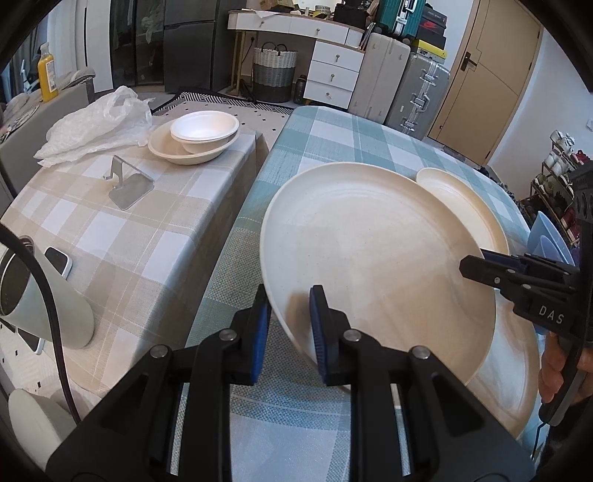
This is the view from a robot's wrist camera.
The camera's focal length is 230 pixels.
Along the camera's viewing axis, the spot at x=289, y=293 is 0.133m out.
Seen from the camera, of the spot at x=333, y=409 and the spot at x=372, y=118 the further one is the spot at x=372, y=118.
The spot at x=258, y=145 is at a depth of 0.570m.
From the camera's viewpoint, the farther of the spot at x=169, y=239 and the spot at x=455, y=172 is the spot at x=455, y=172.
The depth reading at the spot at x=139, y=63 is 1.610m.
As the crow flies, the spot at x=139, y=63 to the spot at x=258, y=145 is 2.550m.
